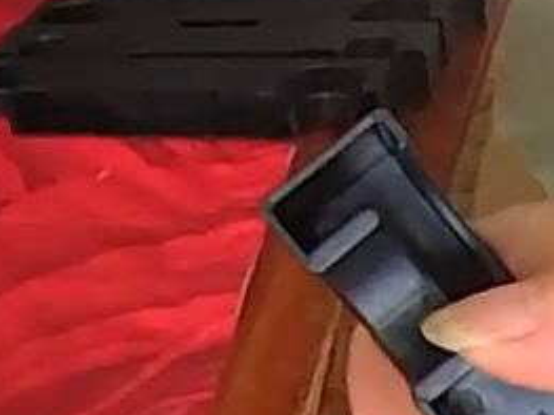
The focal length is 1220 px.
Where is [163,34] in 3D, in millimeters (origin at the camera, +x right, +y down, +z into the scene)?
(-49, -75, 535)

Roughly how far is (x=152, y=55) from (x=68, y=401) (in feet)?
0.606

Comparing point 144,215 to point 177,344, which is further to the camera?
point 144,215

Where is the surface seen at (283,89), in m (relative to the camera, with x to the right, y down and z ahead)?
(0.003, -0.047, 0.490)

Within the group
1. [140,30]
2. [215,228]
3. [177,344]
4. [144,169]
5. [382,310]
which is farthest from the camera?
[140,30]

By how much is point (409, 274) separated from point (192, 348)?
0.206 meters

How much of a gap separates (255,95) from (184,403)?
0.159 metres

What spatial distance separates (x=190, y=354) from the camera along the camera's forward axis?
38.9cm

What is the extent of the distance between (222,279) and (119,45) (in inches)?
6.48

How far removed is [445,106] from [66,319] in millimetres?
183

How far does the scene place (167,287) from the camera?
0.420 m

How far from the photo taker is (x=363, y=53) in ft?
1.624

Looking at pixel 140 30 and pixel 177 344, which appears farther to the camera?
pixel 140 30

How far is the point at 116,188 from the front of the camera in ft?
1.580

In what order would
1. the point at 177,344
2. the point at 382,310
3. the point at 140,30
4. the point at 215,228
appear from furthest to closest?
the point at 140,30 > the point at 215,228 > the point at 177,344 > the point at 382,310

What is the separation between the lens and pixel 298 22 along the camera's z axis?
1.718 feet

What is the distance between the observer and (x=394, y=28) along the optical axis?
1.679 ft

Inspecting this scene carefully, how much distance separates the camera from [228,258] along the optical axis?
425mm

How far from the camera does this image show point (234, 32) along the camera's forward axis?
52.3 centimetres

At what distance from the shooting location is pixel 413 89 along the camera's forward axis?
490mm

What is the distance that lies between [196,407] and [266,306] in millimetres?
47

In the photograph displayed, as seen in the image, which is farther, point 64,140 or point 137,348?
point 64,140

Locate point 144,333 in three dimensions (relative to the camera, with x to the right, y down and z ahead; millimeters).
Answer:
(-43, 41, 402)
